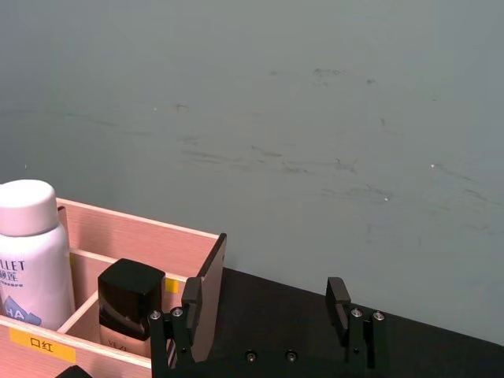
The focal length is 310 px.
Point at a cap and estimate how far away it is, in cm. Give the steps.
Location: (28, 208)
Endpoints: (29, 179), (29, 235)
Apparent size = 235 - 179 = 56 px
Real size ≈ 3.7 cm
Depth = focal length · real size / apparent size = 310 · 3.7 / 56 = 20.5 cm
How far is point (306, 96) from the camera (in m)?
0.359
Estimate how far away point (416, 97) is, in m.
0.330
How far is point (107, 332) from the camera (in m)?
0.212
